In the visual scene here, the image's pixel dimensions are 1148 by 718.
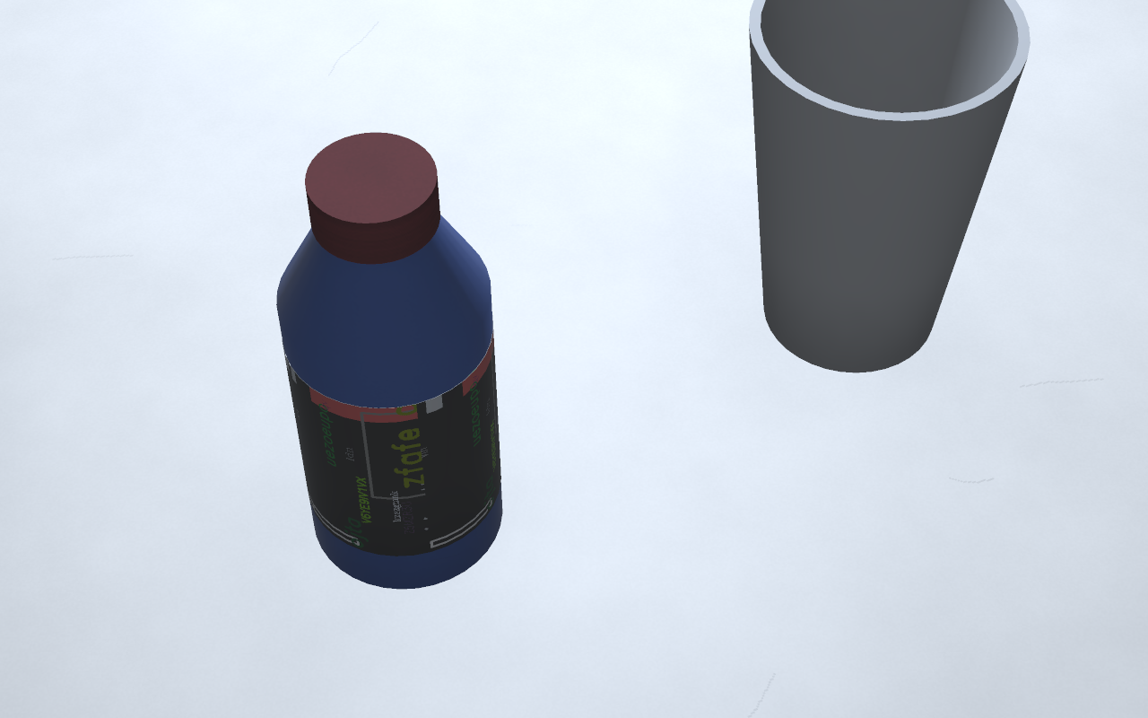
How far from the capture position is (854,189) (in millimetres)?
516

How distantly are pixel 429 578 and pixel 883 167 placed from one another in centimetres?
16.0

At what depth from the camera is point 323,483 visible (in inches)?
20.01

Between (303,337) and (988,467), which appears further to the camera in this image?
(988,467)

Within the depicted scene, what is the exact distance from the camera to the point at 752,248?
61.4cm

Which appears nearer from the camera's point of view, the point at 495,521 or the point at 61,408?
the point at 495,521

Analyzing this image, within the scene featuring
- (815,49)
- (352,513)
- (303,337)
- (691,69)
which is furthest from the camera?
(691,69)

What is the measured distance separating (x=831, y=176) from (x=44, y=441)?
0.23 meters

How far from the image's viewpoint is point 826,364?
0.58 m

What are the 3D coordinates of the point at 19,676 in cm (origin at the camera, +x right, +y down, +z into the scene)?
(-14.2, 8.1, 51.3)

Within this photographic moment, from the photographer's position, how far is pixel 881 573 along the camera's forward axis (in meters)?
0.53

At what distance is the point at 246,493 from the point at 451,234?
121 millimetres

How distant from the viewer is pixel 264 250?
0.61m

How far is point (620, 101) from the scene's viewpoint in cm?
65.9

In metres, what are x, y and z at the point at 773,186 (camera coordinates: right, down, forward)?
(0.054, -0.046, 0.538)

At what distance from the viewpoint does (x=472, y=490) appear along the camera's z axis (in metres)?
0.51

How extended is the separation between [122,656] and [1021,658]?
0.23 meters
